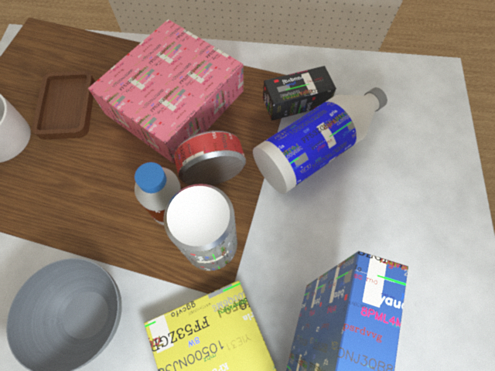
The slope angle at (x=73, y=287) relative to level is 45 deg.
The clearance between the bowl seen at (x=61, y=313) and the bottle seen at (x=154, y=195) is 7.6 centimetres.
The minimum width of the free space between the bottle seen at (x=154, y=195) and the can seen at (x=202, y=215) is 1.7 centimetres.
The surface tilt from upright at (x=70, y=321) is 90 deg.
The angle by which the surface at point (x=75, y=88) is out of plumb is 90 deg.
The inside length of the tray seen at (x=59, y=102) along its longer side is 9.5 centimetres.
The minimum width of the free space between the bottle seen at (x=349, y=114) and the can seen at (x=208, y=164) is 1.4 centimetres.
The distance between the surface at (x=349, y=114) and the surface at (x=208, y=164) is 18.5 centimetres.
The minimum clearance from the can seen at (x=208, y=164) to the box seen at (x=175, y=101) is 1.4 centimetres.
